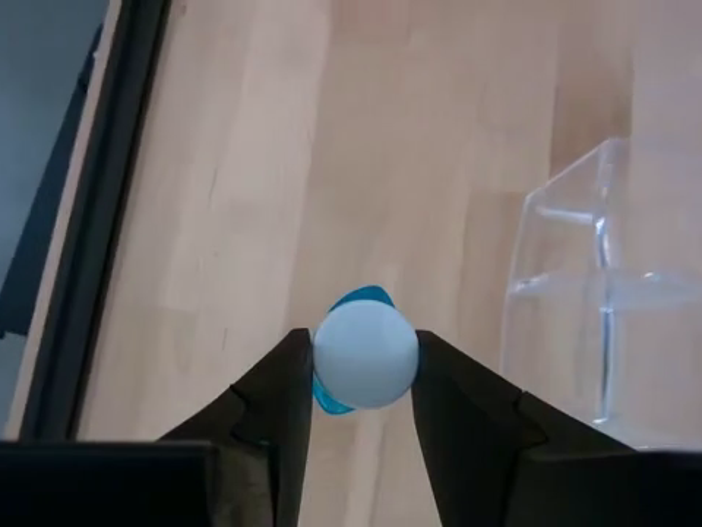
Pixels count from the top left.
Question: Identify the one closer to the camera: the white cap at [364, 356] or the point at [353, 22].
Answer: The white cap at [364, 356].

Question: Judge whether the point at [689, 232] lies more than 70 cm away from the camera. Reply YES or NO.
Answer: NO.

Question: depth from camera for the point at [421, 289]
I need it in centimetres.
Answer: Roughly 26.7 cm.

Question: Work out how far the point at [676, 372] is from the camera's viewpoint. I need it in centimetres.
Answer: Roughly 27.3 cm.

